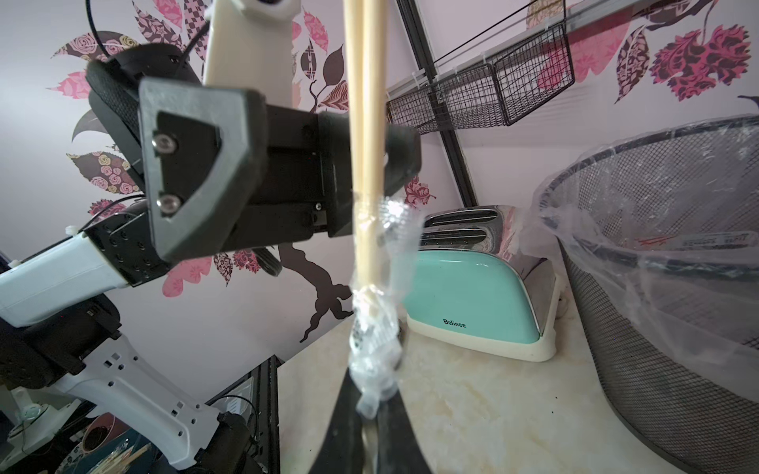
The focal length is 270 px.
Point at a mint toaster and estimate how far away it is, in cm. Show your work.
Location: (480, 301)
Endpoints: (474, 349), (507, 205)
Size in the image = √((507 - 474)² + (349 - 205)²) = 148 px
Physical size ≈ 24.4 cm
Depth = focal length · physical size / size in the image = 270 · 24.4 / 148 = 44.5 cm
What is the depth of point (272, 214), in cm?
13.8
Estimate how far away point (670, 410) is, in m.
0.249
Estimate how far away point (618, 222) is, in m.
0.323
